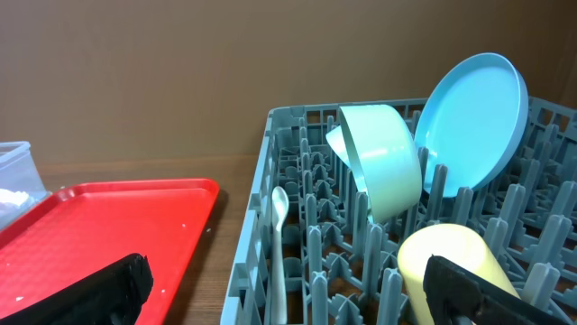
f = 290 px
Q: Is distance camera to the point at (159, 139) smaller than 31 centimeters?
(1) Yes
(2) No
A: 2
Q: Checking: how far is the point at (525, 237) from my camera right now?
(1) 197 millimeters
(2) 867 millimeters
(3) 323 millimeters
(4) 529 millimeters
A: 3
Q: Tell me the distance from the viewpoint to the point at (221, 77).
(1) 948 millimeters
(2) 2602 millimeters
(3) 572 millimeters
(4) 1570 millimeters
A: 3
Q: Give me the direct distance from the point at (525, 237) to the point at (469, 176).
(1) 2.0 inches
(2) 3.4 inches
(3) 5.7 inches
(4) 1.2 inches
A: 2
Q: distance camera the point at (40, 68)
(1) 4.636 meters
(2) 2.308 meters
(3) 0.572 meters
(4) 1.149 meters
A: 3
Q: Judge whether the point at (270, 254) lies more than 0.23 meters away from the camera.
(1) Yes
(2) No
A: 1
